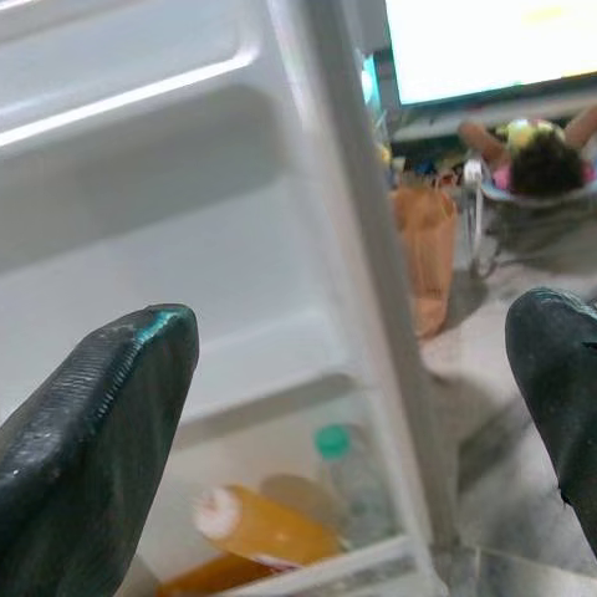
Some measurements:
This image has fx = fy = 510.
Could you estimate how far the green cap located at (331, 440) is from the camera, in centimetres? Roughly 44.6 centimetres.
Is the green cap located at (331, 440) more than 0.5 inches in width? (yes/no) yes
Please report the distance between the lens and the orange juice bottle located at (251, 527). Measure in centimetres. I'd say 42.4 centimetres.
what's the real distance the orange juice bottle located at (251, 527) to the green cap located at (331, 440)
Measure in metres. Best guess: 0.097 metres.
